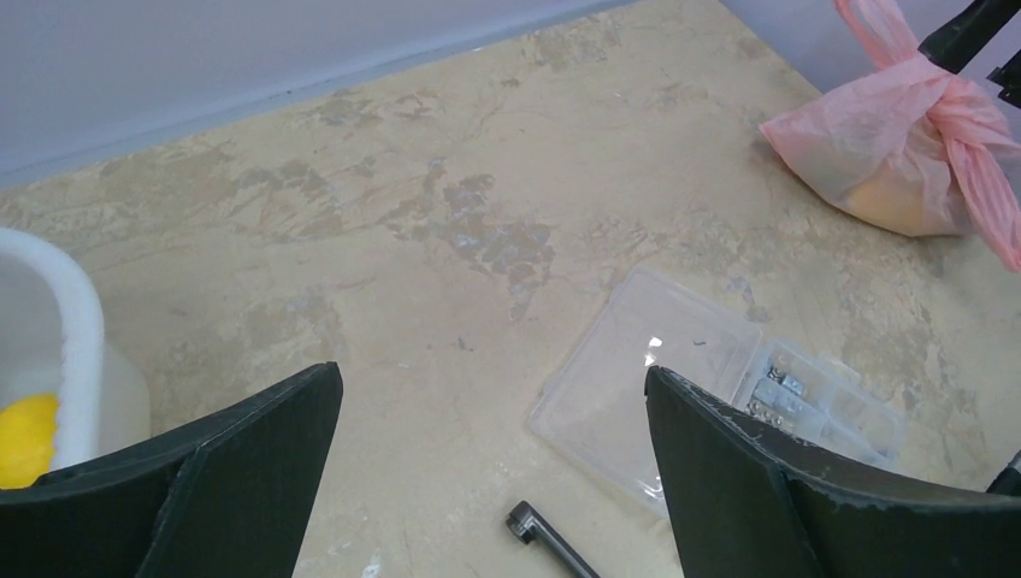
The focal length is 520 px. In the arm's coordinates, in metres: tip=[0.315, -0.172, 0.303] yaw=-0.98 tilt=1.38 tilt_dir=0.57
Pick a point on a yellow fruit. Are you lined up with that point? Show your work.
Yellow fruit: at (27, 441)
Spot straight below the gripper: (456, 515)
Gap right in the picture ≈ -0.263 m
Gap up in the picture ≈ 0.026 m
Picture right, in the arm's axes = (cos(yaw), sin(yaw)) = (cos(-0.98), sin(-0.98)) = (0.557, -0.830)
Picture up, in the arm's axes = (-sin(yaw), cos(yaw)) = (0.830, 0.557)
Move = gap right × picture right + gap up × picture up = -0.263 × (0.557, -0.830) + 0.026 × (0.830, 0.557) = (-0.125, 0.233) m
Goal = tip + move = (0.315, -0.172) + (-0.125, 0.233) = (0.190, 0.061) m
Distance to move = √((-0.125)² + 0.233²) = 0.264 m
Lined up (within 0.02 m)? 0.264 ≥ 0.02, so no
